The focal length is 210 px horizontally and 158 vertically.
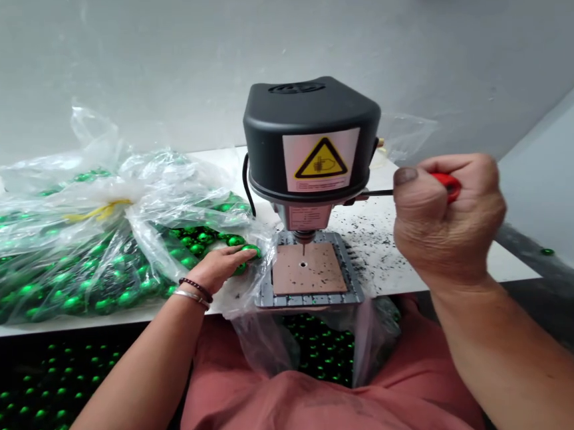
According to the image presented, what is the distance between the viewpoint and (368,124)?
12.1cm

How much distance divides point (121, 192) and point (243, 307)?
1.094 feet

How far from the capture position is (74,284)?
0.961 ft

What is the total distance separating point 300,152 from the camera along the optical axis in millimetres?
112

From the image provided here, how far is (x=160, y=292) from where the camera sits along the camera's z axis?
0.321 m

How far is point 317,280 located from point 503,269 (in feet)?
1.035

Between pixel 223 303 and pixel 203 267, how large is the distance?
4.13 inches

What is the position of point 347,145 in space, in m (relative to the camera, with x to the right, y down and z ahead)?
(0.032, -0.049, 0.112)

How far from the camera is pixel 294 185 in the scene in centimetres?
12.9

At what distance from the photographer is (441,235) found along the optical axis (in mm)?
134

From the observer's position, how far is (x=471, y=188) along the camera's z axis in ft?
0.426

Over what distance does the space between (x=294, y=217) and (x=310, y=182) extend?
0.078 metres

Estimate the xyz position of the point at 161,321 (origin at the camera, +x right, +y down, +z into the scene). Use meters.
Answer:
(-0.144, 0.162, 0.230)

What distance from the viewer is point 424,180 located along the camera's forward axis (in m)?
0.128

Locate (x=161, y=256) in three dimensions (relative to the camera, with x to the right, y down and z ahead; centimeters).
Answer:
(-20.2, 8.8, 32.2)

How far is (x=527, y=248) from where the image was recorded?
121.0cm
